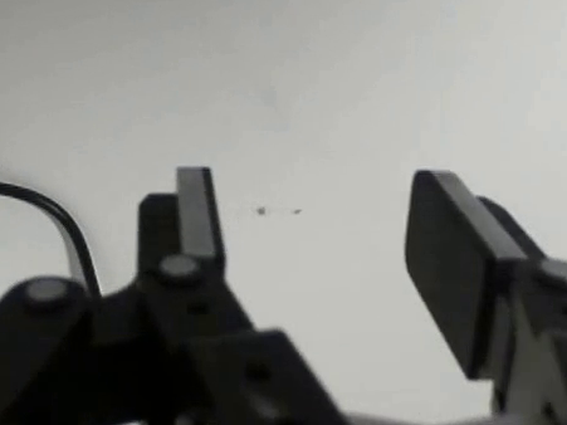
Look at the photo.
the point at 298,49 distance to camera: 40.4 centimeters.
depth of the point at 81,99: 42.0 centimeters.
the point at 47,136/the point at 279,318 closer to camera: The point at 47,136.
